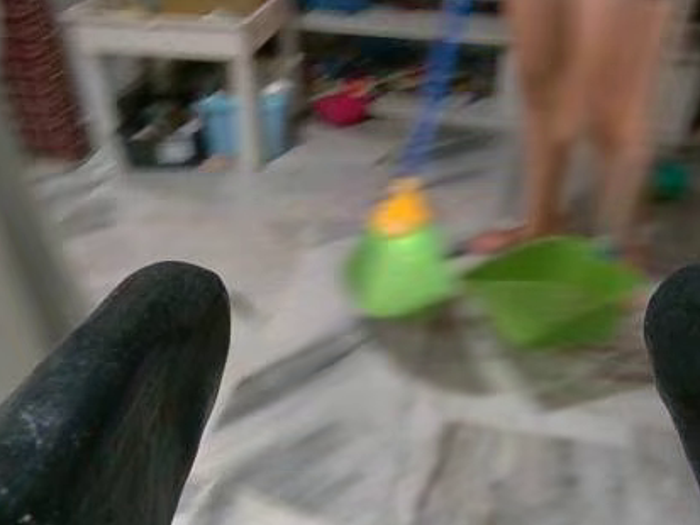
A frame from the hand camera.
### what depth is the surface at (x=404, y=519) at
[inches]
roughly 38.3 inches

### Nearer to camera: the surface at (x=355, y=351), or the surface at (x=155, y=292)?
the surface at (x=155, y=292)

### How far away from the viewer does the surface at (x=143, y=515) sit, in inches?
roughly 2.8 inches

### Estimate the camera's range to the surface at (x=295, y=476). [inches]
roughly 40.7 inches

